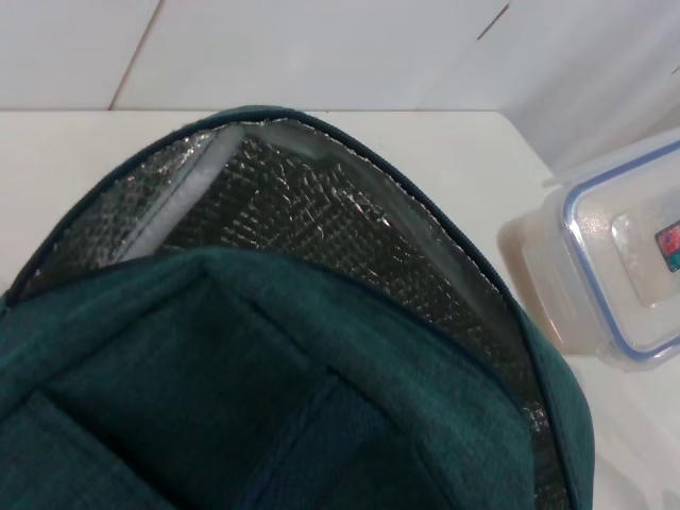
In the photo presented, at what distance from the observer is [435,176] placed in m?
0.681

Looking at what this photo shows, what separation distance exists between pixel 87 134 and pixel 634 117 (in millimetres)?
1159

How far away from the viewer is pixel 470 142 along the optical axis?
77.7 cm

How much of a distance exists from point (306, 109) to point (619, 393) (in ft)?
1.346

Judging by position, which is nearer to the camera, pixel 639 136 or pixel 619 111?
pixel 619 111

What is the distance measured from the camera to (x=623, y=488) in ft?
1.806

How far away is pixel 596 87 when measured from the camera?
0.998 m

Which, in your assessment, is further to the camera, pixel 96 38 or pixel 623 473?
pixel 623 473

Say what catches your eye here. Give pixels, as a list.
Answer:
- bag [267,426]
- lunch box [627,276]

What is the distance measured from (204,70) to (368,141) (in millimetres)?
214

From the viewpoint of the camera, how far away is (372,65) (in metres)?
0.591

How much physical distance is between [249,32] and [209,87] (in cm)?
5.6

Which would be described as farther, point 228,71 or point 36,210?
point 228,71

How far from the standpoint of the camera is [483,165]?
0.763 metres

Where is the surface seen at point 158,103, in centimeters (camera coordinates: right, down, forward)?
(-12.8, -11.4, 48.0)

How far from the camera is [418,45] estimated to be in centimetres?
60.0

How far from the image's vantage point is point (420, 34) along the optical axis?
23.07 inches

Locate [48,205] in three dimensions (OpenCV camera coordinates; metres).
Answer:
(-0.168, -0.031, 0.385)
